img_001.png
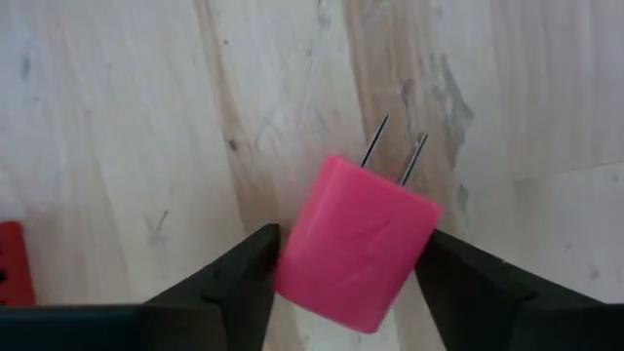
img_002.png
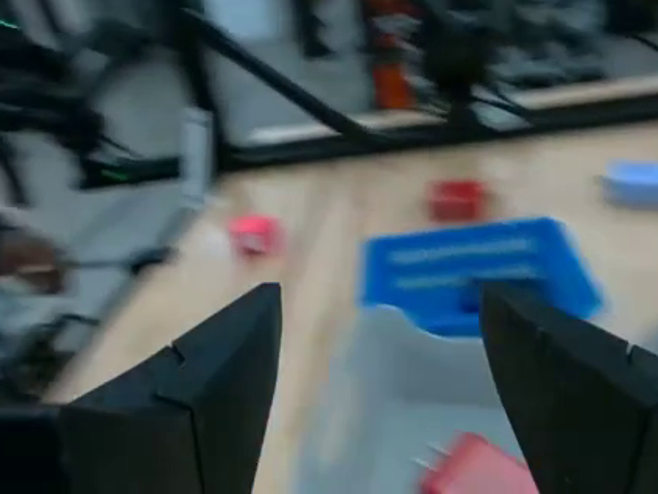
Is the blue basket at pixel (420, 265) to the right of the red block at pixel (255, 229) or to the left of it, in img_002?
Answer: right
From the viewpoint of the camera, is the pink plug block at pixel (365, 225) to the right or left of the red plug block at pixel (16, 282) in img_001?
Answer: right
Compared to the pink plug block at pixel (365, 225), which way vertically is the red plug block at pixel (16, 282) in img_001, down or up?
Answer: down
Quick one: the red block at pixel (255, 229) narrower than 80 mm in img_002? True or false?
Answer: true
